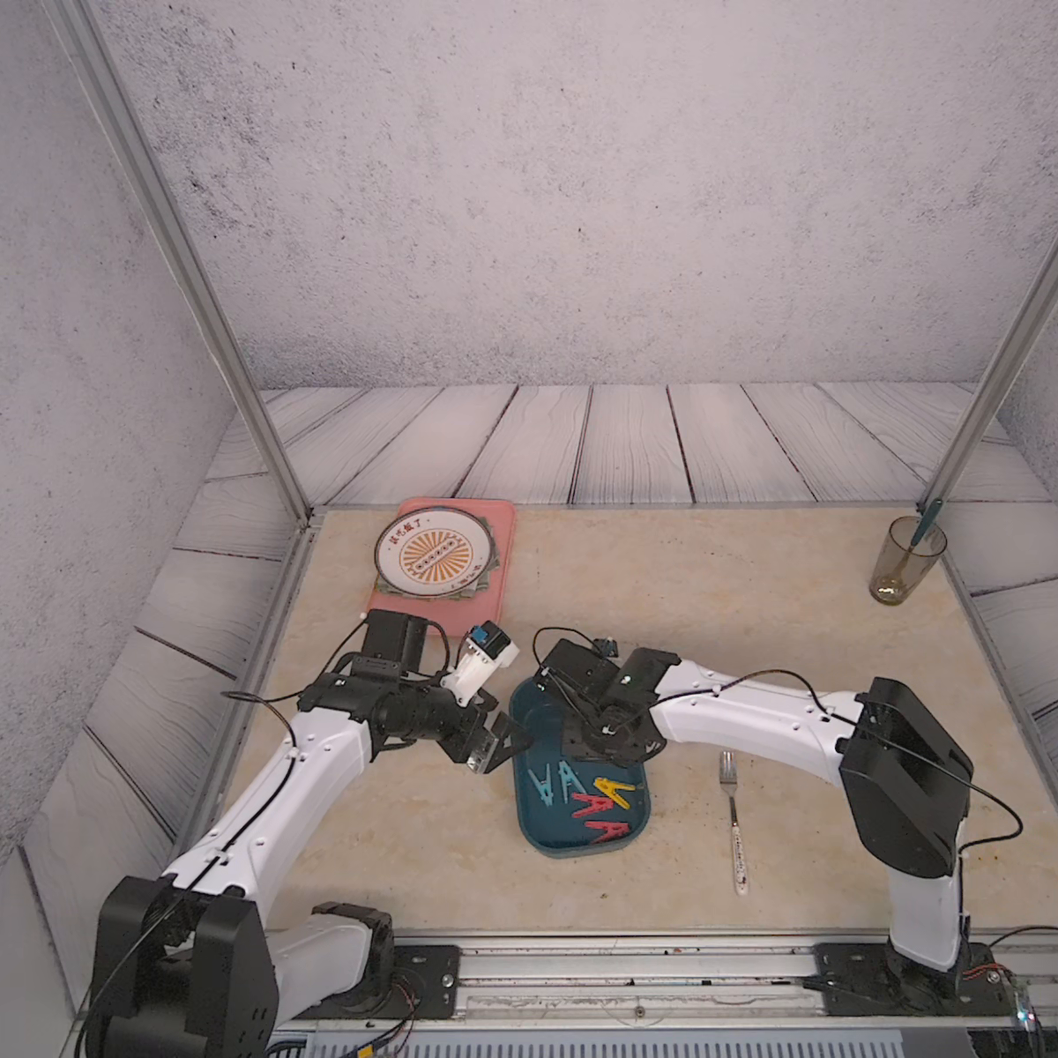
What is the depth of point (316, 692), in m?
0.598
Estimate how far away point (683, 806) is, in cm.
88.1
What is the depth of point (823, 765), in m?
0.505
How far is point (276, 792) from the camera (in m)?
0.490
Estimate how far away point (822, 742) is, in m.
0.501
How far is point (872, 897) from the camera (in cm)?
80.9
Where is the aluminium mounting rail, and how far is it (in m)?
(734, 979), 0.759 m
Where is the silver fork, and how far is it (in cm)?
(729, 779), 90.5 cm
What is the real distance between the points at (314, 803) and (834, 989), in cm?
60.8
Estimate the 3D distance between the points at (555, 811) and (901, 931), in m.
0.418
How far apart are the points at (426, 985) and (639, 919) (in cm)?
25.2
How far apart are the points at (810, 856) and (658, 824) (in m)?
0.194
